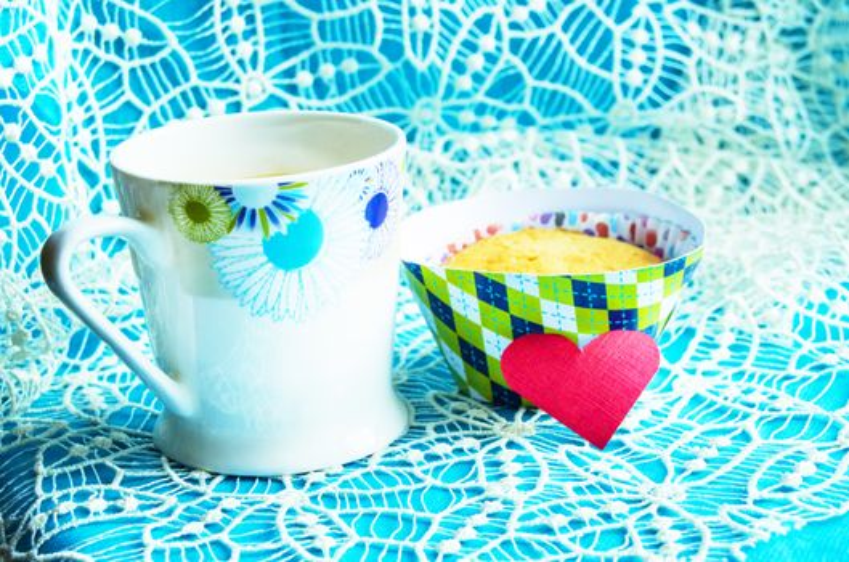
Tell me the distance from the viewpoint to the paper cupcake liner at (546, 299).
A) 522 mm
B) 932 mm
A)
Camera distance of the white ceramic cup?
A) 689 mm
B) 336 mm
C) 481 mm
C)
Where along the depth axis is the cup handle, counting from the camera?
A) 263 mm
B) 889 mm
C) 483 mm
D) 143 mm
C)
Tell me: the spot at (756, 246) or the baked golden crust, which is nearer the camera?
A) the baked golden crust
B) the spot at (756, 246)
A)
Let me know the depth of the red paper heart.
A) 69 mm
B) 265 mm
C) 136 mm
D) 518 mm
D)
How far away from the viewer does the spot at (761, 336) sit?
A) 968 mm
B) 599 mm
C) 1564 mm
D) 370 mm
B)
Please tell me the depth of the spot at (785, 246) as seen from the camera.
A) 1630 mm
B) 2558 mm
C) 1039 mm
D) 662 mm
D)
